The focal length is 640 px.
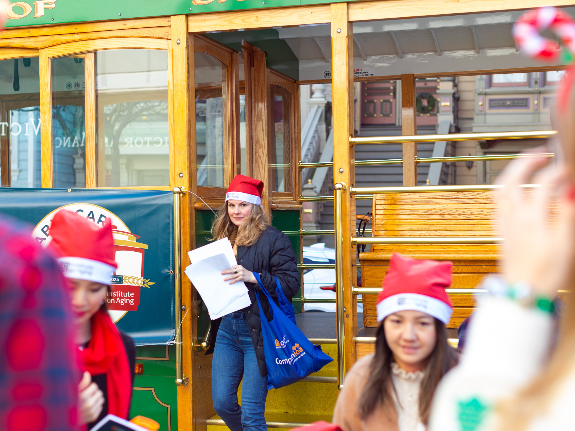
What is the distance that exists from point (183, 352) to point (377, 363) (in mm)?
2073

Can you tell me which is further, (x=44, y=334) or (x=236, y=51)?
(x=236, y=51)

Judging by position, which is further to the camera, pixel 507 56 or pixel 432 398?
pixel 507 56

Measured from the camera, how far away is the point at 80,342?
212 cm

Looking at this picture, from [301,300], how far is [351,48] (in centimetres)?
242

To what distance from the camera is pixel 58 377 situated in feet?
2.74

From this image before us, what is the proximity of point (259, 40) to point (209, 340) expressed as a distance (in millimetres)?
2509

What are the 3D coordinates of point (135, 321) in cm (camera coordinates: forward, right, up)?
(397, -95, -67)

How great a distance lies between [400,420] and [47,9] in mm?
3556

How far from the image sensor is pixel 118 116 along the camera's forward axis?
14.5ft

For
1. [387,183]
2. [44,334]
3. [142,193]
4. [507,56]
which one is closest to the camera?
[44,334]

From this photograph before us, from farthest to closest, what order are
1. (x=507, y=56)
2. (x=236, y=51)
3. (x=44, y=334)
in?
(x=507, y=56), (x=236, y=51), (x=44, y=334)

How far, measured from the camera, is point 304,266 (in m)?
5.60

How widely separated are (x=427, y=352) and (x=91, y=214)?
2.46 meters

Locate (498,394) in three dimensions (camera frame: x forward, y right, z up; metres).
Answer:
(0.89, 0.29, -0.25)

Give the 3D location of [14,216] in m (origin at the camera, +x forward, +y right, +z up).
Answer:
(4.00, -1.73, -0.01)

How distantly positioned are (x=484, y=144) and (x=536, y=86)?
244 cm

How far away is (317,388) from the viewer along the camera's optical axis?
14.4 feet

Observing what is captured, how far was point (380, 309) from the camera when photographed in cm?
240

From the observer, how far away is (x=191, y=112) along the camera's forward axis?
13.7ft

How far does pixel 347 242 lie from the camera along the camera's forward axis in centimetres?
376

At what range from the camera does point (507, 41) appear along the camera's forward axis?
5825 mm
